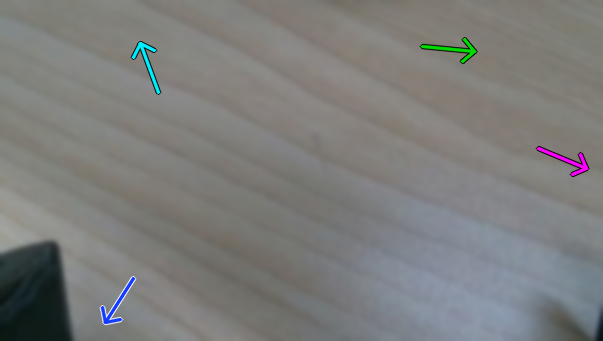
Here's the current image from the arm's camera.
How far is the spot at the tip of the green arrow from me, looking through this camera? 0.133 meters.
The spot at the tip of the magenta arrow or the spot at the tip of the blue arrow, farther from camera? The spot at the tip of the magenta arrow.
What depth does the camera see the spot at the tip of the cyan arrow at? 0.131 meters.
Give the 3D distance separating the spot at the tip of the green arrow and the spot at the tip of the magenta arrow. 0.038 meters.
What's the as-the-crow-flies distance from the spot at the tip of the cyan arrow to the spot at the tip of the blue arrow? 0.068 meters.
